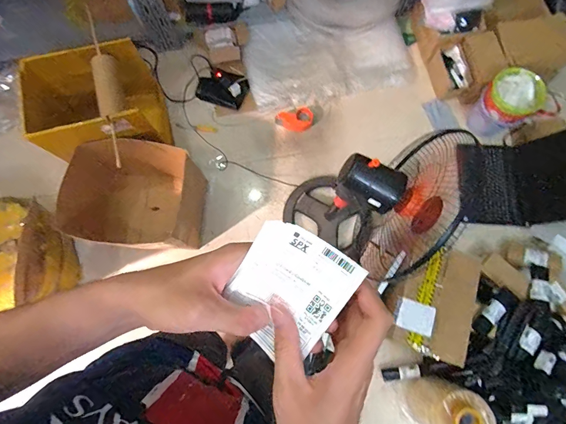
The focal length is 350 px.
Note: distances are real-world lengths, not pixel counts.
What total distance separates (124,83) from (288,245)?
149.5 centimetres

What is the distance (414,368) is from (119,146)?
57.03 inches

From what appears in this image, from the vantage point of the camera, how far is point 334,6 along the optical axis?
5.516ft

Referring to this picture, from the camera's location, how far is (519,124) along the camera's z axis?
1623 mm

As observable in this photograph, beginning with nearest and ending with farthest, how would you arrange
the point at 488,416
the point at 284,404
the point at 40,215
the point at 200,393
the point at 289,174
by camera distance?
the point at 284,404 < the point at 200,393 < the point at 488,416 < the point at 40,215 < the point at 289,174

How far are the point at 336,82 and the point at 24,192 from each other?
63.79 inches

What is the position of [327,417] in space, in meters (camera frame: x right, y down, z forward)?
(0.033, 0.152, 0.267)

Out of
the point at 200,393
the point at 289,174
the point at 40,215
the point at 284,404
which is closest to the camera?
the point at 284,404

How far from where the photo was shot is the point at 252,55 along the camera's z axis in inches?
69.30

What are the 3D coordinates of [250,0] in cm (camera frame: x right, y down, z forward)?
(-15.9, -104.0, 167.8)

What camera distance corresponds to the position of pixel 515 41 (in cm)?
165.0

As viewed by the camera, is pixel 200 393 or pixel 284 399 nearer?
pixel 284 399

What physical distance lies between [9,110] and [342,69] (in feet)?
5.646

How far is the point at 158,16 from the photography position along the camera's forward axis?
1630mm

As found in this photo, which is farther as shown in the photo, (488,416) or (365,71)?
(365,71)

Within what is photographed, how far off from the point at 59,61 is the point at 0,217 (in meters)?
0.640

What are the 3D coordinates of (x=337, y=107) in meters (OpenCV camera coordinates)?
(0.274, -0.534, 1.756)

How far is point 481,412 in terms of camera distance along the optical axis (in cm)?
116.6

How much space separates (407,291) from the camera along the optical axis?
131.0cm

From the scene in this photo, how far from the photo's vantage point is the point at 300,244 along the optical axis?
288 mm

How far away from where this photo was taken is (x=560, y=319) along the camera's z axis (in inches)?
57.39

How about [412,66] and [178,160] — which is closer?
[178,160]

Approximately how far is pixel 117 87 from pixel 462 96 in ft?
5.199
